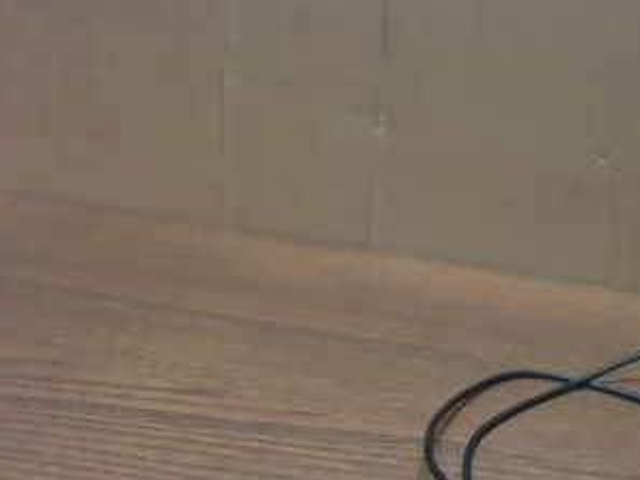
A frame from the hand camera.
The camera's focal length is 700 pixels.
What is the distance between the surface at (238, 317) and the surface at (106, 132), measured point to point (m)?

I get 0.267 m.

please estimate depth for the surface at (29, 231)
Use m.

Estimated at 0.673 m.

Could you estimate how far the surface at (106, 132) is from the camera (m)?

Roughly 0.695 m.

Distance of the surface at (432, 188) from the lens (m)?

About 0.609 m.

